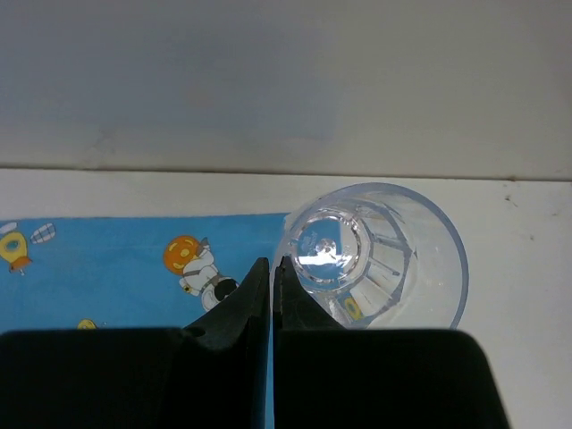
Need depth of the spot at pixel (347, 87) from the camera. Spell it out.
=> Two hundred twenty-seven millimetres.
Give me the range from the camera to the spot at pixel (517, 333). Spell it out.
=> Three hundred thirty millimetres.
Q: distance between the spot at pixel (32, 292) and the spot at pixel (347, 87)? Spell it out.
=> Three hundred two millimetres.
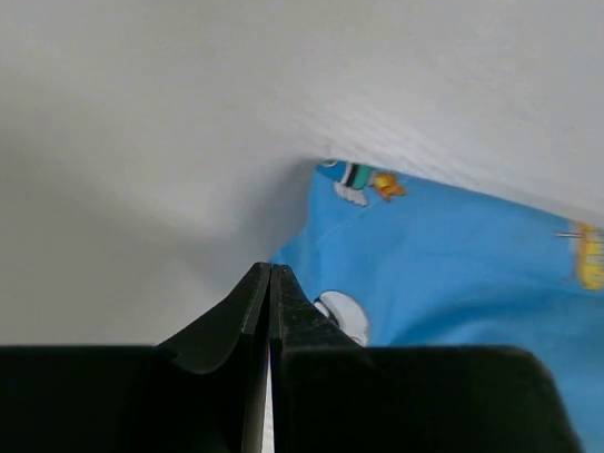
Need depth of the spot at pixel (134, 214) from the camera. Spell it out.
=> One hundred eighty-six millimetres.
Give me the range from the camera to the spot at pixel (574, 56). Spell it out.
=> Two hundred ten millimetres.
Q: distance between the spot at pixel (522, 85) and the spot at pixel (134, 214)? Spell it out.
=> One hundred eighty-nine millimetres.
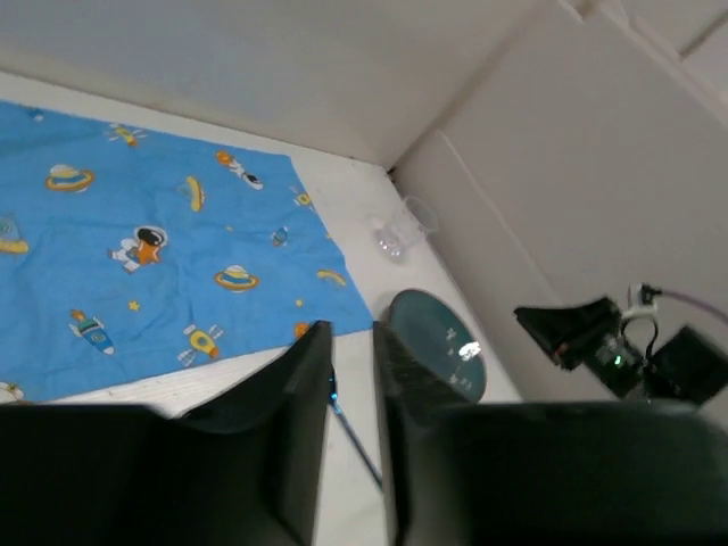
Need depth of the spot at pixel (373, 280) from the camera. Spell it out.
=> Seven hundred sixty-one millimetres.
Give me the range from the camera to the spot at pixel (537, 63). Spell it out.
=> Eight hundred fifty-six millimetres.
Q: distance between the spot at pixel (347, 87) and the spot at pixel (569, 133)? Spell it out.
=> Four hundred twenty-one millimetres.
